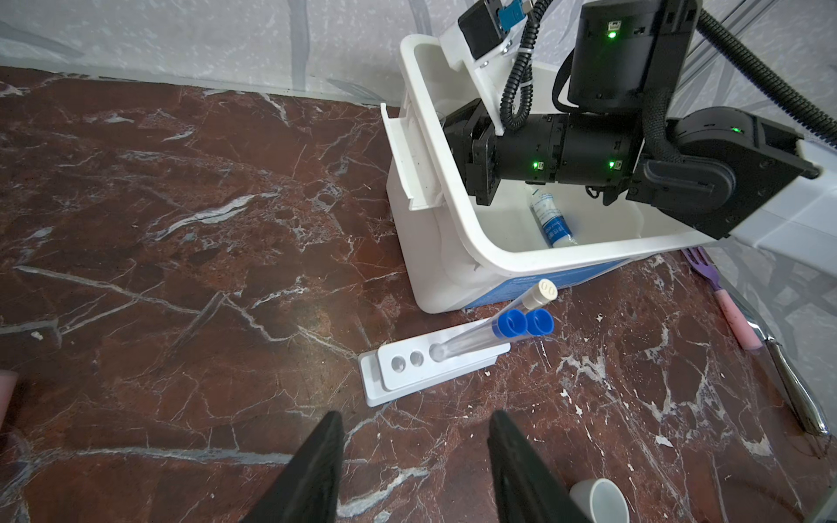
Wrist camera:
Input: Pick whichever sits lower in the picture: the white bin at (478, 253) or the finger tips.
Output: the finger tips
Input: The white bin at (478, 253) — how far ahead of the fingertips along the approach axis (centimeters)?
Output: 10.9 centimeters
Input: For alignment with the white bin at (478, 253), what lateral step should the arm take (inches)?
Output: 1.6 inches to the right
